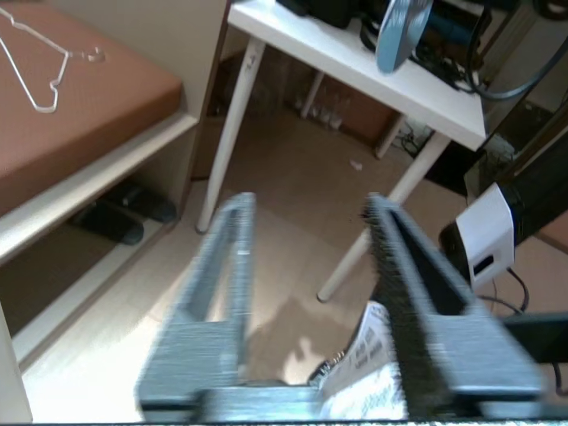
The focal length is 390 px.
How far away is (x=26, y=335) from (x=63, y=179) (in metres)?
0.395

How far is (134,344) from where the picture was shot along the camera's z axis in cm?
96.1

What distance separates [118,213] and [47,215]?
44.5 centimetres

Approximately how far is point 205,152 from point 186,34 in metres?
0.531

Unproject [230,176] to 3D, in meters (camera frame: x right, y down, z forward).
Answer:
(-0.221, -0.144, 1.520)

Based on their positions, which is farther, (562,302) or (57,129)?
(562,302)

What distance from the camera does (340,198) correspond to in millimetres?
1660

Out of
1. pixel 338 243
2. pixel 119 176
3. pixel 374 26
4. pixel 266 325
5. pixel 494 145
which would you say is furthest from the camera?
pixel 494 145

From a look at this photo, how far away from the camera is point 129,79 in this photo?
0.848 metres

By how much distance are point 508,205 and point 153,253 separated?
0.966m

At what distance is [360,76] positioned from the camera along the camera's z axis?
2.573 ft

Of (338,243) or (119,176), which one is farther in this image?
(338,243)

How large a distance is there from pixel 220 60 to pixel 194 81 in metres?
0.083

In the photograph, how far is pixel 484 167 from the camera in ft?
7.135

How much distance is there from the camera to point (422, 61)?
35.63 inches

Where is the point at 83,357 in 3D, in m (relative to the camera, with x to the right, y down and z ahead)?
(-0.482, 0.343, 0.892)

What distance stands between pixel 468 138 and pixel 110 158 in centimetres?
71.6

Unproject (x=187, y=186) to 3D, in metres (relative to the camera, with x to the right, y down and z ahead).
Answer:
(-0.300, -0.080, 1.160)

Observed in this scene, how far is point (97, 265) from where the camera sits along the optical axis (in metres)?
0.999

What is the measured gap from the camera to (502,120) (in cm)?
214.4

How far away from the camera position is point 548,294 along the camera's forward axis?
5.375 ft

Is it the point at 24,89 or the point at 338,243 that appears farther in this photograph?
the point at 338,243

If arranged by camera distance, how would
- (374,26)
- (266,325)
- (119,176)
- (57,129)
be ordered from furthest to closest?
(266,325) > (374,26) > (119,176) > (57,129)
